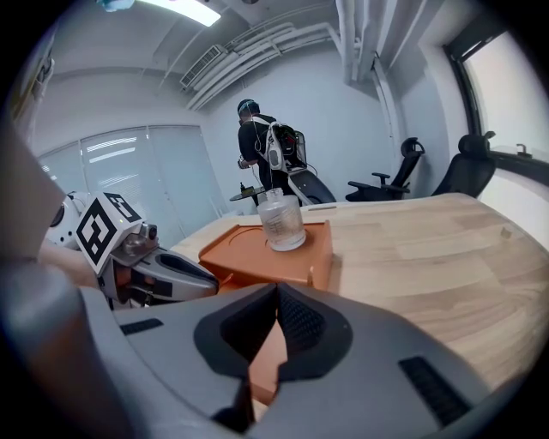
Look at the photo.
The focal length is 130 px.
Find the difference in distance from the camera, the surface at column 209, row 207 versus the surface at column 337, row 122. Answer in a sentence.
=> From the camera, the surface at column 209, row 207 is more distant than the surface at column 337, row 122 by 0.92 meters.
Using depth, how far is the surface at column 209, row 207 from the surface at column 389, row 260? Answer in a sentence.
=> The surface at column 389, row 260 lies at a distance from the surface at column 209, row 207 of about 2.65 meters.
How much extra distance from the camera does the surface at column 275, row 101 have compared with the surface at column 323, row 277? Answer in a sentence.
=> The surface at column 275, row 101 sits deeper in the scene than the surface at column 323, row 277, by 1.43 meters.
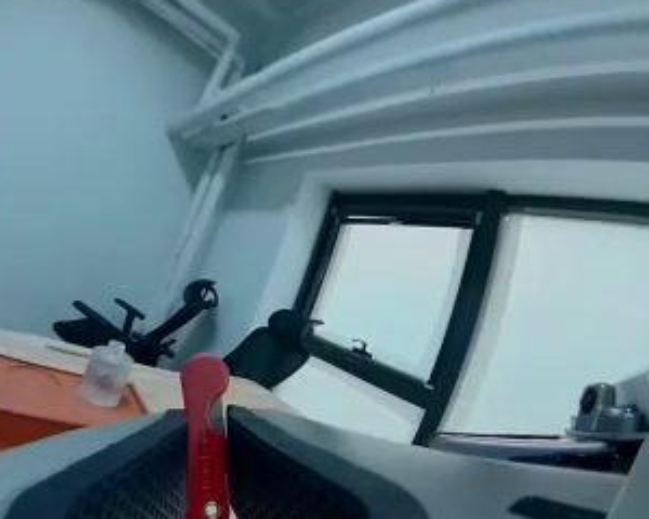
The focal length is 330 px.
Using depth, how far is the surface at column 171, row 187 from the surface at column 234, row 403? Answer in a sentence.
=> The surface at column 234, row 403 lies at a distance from the surface at column 171, row 187 of about 1.90 meters.
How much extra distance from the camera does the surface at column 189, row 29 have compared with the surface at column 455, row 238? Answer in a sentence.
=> The surface at column 189, row 29 sits deeper in the scene than the surface at column 455, row 238, by 0.32 meters.
